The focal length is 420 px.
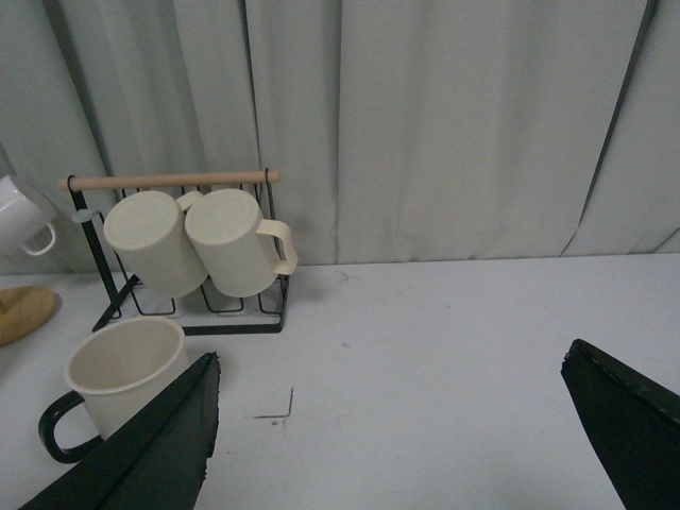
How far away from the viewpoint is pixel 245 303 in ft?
1.787

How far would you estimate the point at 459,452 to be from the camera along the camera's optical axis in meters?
0.366

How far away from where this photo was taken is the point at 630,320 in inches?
20.14

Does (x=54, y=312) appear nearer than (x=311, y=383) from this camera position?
No

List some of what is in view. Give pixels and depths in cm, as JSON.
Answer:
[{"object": "cup", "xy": [118, 376], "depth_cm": 39.5}]

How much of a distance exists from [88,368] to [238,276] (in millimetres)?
159

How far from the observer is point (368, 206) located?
570 millimetres

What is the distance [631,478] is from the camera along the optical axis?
80mm

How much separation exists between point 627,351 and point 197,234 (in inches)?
18.91

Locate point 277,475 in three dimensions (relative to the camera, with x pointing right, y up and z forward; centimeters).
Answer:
(-5.2, -18.0, 35.2)

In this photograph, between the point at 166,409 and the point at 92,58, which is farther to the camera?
the point at 92,58

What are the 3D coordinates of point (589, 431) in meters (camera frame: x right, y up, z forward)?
(0.054, -0.037, 0.091)

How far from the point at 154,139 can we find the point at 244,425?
34.4cm

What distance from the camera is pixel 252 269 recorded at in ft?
1.478

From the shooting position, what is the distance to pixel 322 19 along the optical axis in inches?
17.13

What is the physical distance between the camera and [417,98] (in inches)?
19.01

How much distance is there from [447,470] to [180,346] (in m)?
0.249
